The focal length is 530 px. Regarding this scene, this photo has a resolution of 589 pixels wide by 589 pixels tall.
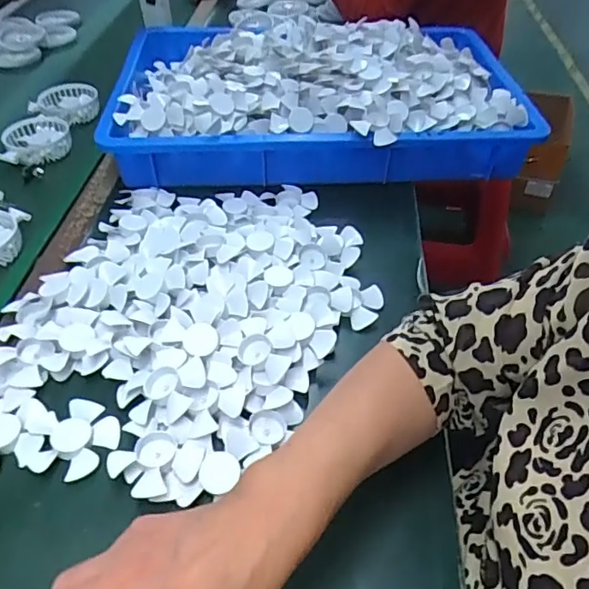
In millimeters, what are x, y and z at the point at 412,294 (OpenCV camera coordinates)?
(127, 0, 577)

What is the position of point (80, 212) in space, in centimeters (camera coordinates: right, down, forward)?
(-26.9, -10.3, 67.5)

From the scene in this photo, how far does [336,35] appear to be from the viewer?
0.781 metres

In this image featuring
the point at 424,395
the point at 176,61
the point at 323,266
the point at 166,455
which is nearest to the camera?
the point at 424,395

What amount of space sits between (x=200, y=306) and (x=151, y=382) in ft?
0.299

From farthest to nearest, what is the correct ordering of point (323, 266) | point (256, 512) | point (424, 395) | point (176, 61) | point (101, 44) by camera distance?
point (176, 61)
point (101, 44)
point (323, 266)
point (424, 395)
point (256, 512)

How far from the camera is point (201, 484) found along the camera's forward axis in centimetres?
41.1

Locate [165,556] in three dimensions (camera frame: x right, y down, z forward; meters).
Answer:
(-0.065, 0.133, 0.271)

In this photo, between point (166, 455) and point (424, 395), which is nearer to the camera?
point (424, 395)

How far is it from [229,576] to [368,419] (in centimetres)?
13.1

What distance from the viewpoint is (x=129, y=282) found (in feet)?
1.801

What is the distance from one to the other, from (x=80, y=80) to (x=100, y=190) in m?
0.288

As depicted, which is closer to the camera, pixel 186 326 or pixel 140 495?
pixel 140 495

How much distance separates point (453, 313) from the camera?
1.303 ft

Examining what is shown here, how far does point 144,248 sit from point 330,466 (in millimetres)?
355

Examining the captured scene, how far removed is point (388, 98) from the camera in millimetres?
679

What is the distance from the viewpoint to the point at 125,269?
0.559 m

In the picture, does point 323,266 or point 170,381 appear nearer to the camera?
point 170,381

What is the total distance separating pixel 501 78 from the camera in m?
0.760

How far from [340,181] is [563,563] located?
538mm

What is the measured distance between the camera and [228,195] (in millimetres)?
686

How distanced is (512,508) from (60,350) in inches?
15.75

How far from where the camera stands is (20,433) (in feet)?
1.453
